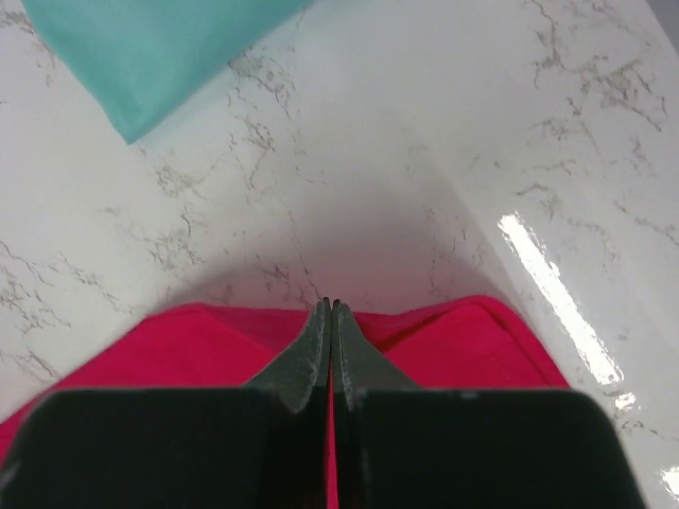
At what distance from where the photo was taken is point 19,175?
29.1 cm

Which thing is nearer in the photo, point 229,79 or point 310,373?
point 310,373

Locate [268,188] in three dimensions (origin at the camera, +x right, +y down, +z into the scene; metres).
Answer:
(-0.039, -0.038, 0.236)

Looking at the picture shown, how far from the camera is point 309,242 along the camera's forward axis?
235 mm

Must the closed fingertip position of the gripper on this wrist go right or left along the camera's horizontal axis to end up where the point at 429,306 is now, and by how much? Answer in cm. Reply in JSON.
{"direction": "right", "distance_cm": 5.1}

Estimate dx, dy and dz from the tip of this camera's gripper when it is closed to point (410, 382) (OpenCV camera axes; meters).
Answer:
(0.016, 0.003, -0.071)

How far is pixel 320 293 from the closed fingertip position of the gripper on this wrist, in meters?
0.091

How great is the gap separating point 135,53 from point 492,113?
18.3 centimetres

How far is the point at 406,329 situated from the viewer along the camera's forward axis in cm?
21.3

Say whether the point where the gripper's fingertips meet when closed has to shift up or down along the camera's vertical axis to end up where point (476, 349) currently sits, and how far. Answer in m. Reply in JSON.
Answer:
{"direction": "down", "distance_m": 0.027}

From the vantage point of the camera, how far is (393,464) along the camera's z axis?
0.030 m

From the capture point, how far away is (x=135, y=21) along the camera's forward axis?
206 mm

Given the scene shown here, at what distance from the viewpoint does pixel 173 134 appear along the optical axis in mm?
247

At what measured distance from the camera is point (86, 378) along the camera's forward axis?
31.0 cm

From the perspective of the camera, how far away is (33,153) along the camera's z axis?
28.3 cm

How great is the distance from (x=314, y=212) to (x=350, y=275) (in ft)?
0.132

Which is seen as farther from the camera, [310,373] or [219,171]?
[219,171]

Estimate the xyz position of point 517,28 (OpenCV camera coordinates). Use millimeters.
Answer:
(80, -102, 183)

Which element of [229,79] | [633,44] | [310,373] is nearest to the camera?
[310,373]

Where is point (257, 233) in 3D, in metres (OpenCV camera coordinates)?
(-0.047, -0.013, 0.244)

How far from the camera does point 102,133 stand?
26.2 centimetres

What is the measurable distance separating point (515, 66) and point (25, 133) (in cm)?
30.9

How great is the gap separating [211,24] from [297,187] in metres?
0.089

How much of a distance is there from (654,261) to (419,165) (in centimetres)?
11.5

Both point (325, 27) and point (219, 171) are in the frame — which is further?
point (219, 171)

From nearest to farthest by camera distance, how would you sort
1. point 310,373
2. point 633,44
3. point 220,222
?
point 310,373 → point 633,44 → point 220,222

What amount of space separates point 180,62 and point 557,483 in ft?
0.770
